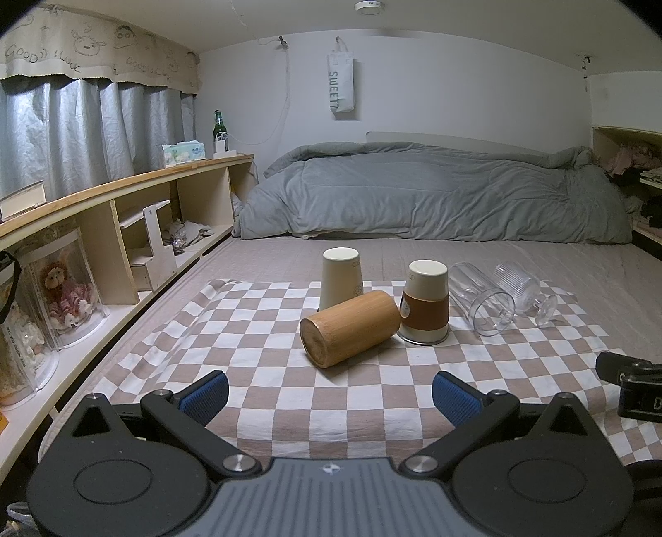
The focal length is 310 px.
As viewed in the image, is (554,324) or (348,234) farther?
(348,234)

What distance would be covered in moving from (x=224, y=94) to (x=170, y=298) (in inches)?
46.46

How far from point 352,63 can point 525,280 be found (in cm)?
120.8

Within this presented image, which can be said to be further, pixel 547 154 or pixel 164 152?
pixel 547 154

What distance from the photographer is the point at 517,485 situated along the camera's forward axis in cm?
4.7

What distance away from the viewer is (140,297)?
63.5 centimetres

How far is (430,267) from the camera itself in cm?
40.7

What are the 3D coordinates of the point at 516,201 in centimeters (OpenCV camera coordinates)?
(76.7, -41.6, 106.8)

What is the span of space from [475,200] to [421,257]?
16.46 inches

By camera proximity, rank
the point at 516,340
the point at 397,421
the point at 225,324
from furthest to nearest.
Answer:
the point at 225,324
the point at 516,340
the point at 397,421

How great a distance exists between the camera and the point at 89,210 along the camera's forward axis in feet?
1.62

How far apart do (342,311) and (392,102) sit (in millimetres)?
1293

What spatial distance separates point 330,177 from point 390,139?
1.427 ft

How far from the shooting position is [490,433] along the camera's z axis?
0.07m

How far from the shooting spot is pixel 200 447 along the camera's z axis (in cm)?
6.6

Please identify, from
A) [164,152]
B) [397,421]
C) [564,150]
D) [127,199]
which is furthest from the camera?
[564,150]

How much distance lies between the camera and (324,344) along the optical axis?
1.183 feet

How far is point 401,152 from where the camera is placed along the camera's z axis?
4.103 feet

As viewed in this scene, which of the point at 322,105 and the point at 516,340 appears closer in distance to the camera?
the point at 516,340

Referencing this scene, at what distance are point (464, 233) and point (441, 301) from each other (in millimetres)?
796

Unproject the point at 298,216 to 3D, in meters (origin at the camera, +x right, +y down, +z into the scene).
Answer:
(-0.119, -0.309, 1.087)

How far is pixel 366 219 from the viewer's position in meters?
1.07

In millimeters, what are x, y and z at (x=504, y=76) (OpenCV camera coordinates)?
(879, -1147, 1067)
